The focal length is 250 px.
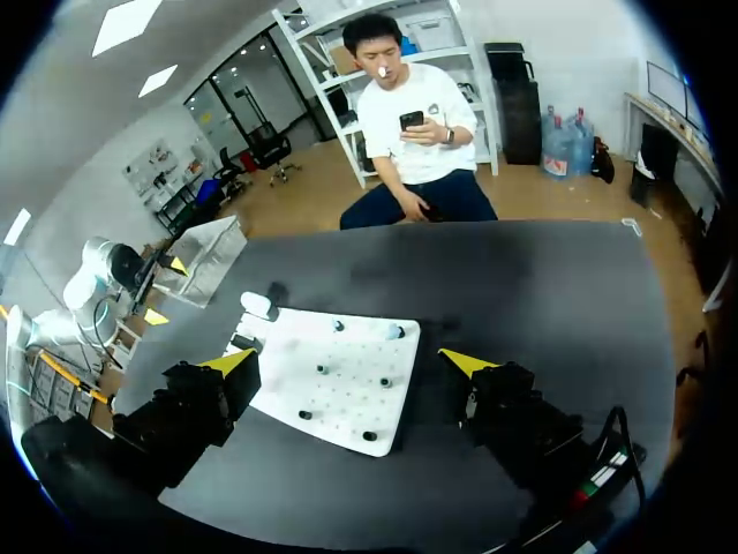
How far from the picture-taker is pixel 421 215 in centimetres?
92.1

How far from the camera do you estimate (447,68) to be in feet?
4.238

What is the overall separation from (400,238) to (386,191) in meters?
0.675

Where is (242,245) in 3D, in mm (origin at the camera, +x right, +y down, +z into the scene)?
(-292, -62, 583)

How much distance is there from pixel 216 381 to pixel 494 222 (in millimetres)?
390

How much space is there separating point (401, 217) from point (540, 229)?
2.520 ft

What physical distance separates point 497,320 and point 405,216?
0.841 metres

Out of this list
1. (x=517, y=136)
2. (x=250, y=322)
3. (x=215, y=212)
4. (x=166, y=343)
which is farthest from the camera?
(x=215, y=212)

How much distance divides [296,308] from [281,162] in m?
4.244

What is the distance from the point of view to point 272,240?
1.798ft

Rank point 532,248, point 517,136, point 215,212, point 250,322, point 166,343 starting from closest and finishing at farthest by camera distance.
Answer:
1. point 532,248
2. point 250,322
3. point 166,343
4. point 517,136
5. point 215,212

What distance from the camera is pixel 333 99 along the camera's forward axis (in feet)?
6.111

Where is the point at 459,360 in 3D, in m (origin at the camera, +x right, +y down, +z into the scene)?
(0.041, 0.036, 0.085)

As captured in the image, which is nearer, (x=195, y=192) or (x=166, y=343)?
(x=166, y=343)

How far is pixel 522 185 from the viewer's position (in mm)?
1381

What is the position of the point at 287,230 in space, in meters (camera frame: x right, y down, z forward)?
(-0.617, -0.352, 2.143)

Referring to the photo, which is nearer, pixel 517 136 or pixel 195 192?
pixel 517 136

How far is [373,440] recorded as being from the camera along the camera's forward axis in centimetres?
19.5

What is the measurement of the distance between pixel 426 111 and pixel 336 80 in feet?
3.266

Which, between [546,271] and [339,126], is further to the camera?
[339,126]

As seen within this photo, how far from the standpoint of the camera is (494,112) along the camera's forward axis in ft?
4.951

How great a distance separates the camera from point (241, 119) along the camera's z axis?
3.613 metres

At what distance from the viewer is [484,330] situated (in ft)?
0.787
